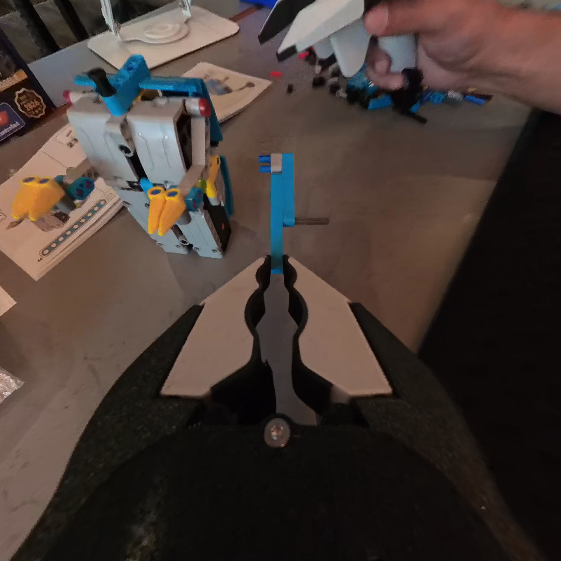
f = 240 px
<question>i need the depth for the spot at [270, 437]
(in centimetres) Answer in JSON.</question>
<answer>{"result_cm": 5.2}</answer>
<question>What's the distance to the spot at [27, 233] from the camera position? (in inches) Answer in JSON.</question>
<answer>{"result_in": 8.7}</answer>
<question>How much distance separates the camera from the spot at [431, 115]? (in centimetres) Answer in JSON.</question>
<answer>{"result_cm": 29.5}</answer>
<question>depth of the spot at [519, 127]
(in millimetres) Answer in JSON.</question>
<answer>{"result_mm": 281}</answer>
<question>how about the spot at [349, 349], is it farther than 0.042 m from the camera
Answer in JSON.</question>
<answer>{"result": true}</answer>
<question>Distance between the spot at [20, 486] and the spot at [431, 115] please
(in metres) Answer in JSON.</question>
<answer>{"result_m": 0.502}</answer>
